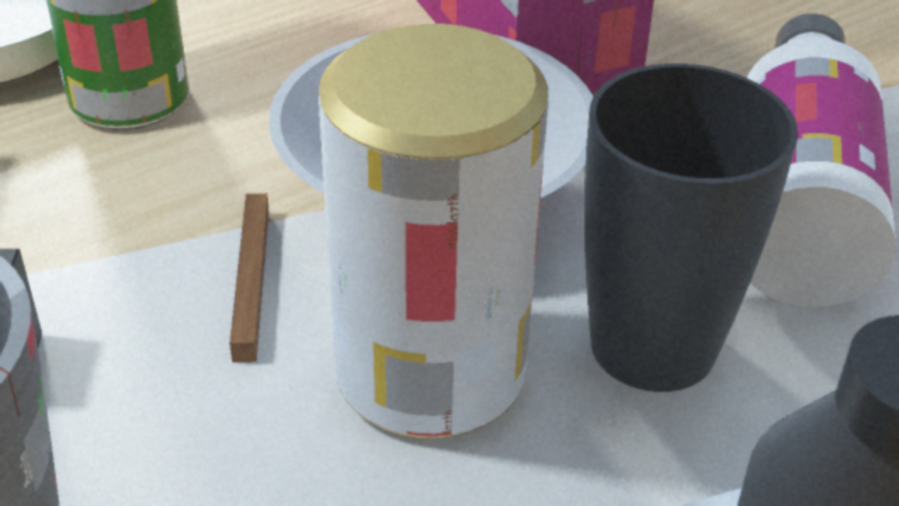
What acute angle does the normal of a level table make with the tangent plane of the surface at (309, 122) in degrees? 46°.
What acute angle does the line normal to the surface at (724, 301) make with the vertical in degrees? 84°.
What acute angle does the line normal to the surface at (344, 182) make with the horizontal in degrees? 0°.
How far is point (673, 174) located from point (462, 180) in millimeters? 65 mm.
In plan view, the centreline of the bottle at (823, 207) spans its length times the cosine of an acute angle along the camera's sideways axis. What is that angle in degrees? 78°.
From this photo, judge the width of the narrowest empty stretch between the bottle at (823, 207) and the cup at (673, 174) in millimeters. 14 mm.
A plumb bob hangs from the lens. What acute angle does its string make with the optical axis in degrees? 49°.
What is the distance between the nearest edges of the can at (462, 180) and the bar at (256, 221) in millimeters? 28 mm.
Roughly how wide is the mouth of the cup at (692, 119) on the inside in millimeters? 60 mm.
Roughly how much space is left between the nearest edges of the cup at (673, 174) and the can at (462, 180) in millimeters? 16 mm.
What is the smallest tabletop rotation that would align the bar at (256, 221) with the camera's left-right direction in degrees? 87°.
